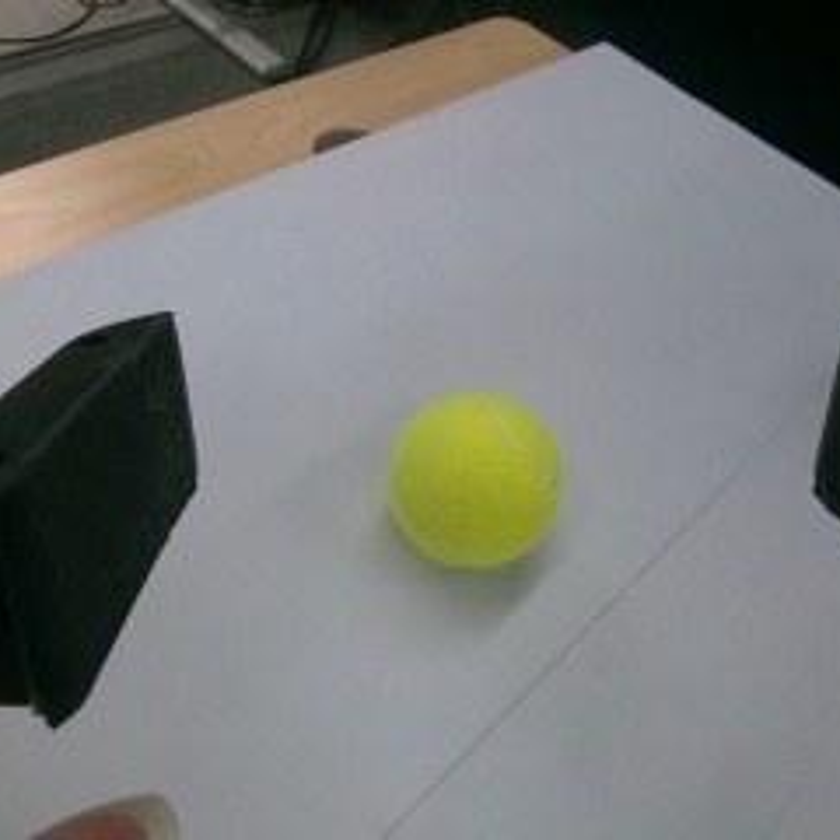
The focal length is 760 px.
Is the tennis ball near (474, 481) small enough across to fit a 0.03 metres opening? no
